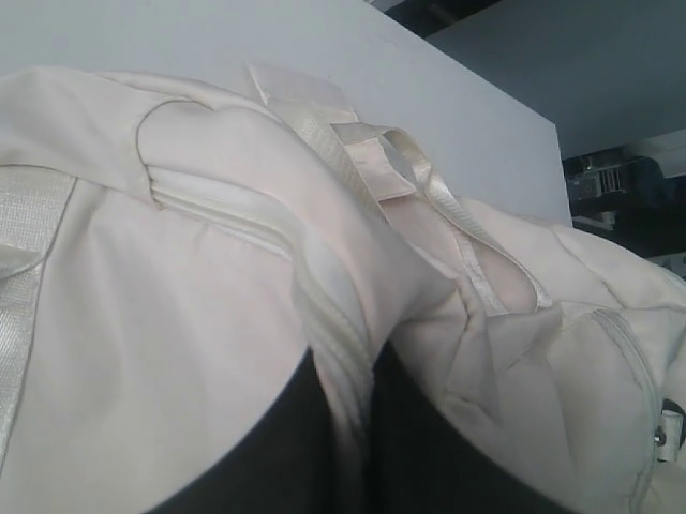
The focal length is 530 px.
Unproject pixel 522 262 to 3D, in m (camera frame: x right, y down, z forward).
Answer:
(0.142, 0.023, 0.415)

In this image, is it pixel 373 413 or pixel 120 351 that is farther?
pixel 120 351

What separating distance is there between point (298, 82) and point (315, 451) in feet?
1.167

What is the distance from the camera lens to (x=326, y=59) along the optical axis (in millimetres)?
439

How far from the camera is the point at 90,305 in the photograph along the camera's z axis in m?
0.205

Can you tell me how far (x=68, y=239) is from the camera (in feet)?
0.684

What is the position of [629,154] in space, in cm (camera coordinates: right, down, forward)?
(99.1, -27.0, 183.0)

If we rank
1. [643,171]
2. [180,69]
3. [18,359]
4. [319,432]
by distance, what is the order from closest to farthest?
[319,432] → [18,359] → [180,69] → [643,171]

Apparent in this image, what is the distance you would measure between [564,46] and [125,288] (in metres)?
0.999

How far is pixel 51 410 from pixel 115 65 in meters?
0.192

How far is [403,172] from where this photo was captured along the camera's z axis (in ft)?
1.329

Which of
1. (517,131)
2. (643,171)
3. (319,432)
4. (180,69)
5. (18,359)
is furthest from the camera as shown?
(643,171)

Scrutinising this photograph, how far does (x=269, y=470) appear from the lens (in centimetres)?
6.8

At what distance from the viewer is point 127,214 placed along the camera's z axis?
0.693 ft

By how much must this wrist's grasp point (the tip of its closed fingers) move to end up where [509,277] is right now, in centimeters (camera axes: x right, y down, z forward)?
(12.7, 0.2, 28.5)

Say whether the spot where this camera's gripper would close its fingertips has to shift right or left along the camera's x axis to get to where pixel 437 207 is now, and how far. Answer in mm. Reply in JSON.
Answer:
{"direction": "right", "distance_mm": 75}

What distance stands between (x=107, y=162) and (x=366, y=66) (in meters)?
0.318

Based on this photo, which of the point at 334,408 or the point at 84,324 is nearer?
the point at 334,408

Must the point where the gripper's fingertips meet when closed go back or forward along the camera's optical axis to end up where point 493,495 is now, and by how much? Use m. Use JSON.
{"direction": "back", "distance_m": 0.058}

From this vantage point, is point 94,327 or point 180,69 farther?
point 180,69

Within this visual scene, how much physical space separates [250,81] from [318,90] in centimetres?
6.4

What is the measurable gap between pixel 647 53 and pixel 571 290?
0.813 meters

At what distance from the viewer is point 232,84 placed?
14.00 inches

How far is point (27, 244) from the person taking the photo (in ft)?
0.661

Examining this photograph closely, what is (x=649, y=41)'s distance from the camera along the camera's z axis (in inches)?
37.91

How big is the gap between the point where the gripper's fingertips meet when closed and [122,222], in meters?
0.133

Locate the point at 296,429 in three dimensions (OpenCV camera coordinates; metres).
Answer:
(-0.007, 0.029, 0.079)
